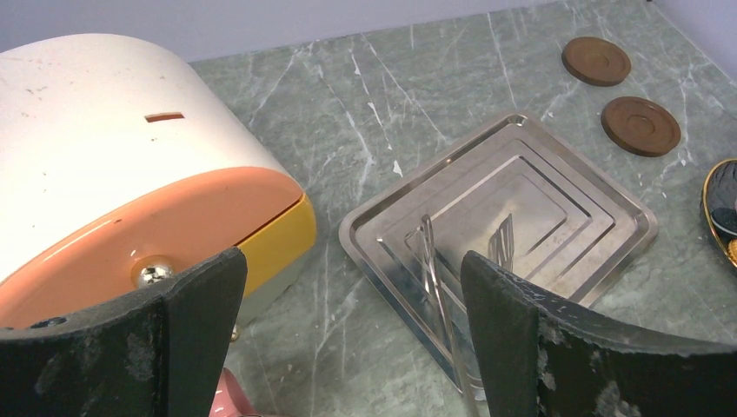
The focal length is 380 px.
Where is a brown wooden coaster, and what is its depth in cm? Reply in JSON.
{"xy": [597, 62], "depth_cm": 62.2}
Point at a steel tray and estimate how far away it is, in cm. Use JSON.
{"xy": [510, 175], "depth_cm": 51.3}
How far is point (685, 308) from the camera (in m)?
0.43
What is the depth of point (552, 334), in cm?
7.6
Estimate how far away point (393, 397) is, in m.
0.38
